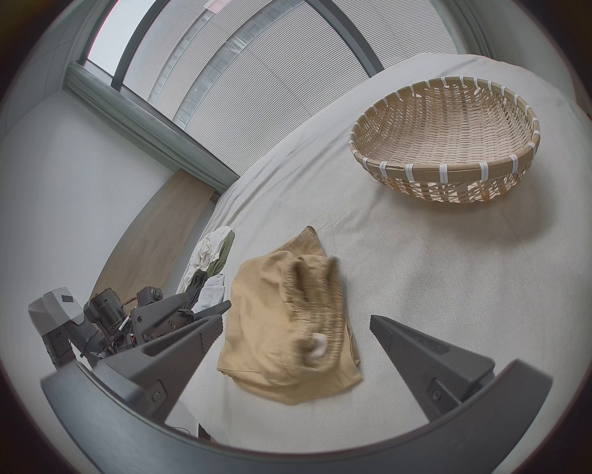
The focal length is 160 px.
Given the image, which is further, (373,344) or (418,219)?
(418,219)

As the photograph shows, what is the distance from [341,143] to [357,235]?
0.313 meters

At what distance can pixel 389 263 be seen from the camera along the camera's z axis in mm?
172

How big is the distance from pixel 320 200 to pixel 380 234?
165 mm

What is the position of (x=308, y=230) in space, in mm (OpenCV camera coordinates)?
(22, -13, 278)

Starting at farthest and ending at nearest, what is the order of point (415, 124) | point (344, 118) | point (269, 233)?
point (344, 118), point (269, 233), point (415, 124)

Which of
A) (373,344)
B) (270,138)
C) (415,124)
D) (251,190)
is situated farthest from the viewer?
(270,138)

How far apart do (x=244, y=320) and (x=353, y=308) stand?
17.8cm

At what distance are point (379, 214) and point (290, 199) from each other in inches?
10.37

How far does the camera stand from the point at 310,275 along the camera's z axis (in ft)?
0.628

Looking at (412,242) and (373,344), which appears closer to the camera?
(373,344)

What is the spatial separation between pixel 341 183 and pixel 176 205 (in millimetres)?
1254

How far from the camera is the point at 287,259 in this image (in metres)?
0.258

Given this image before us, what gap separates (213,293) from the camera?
44.2 centimetres

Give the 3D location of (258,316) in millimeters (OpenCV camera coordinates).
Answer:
(-60, 129, 241)

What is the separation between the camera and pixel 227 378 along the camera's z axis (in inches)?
9.61

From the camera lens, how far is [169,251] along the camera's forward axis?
0.890m

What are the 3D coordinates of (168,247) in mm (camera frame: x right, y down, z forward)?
(-850, 64, 897)

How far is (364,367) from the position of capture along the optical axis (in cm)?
13.1

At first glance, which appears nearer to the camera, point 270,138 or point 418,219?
point 418,219

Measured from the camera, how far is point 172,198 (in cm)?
104.0

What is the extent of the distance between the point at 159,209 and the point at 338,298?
1.308 meters

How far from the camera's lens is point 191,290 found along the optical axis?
0.541 meters
